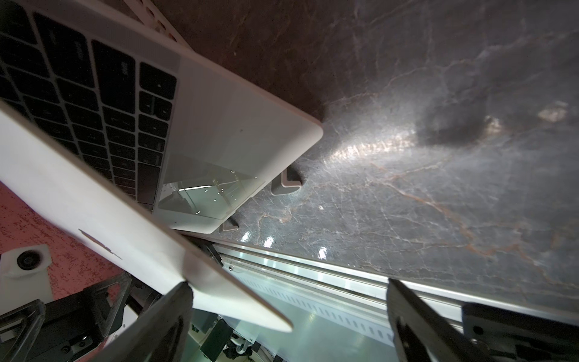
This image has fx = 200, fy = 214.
Right now, the black keys at <91, 96> are 14.8 centimetres from the gripper tips.
The gripper-frame move from the fingertips to the stand at <286, 183> is 0.1 centimetres left, 0.1 centimetres up and 10.2 centimetres forward.
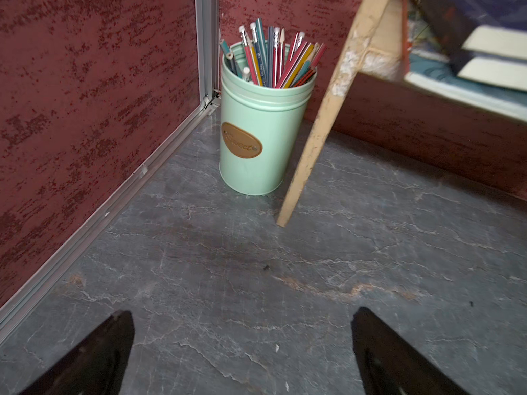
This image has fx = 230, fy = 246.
Right now, the mint pencil cup at <261, 130> is 19.2 centimetres from the gripper tips.
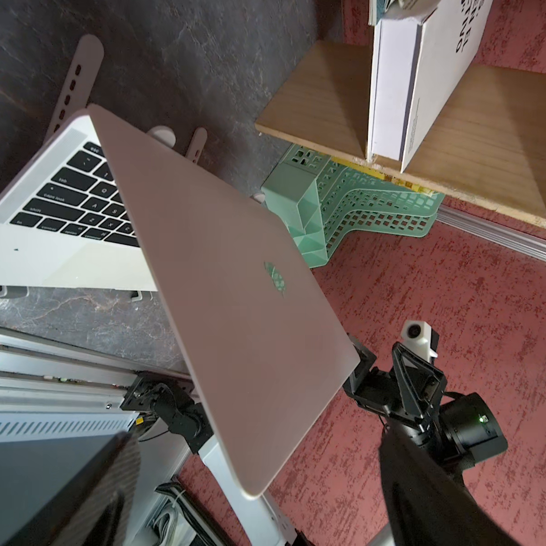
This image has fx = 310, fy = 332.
Right now, the laptop lid at <226, 303> is 9.9 centimetres from the gripper tips.
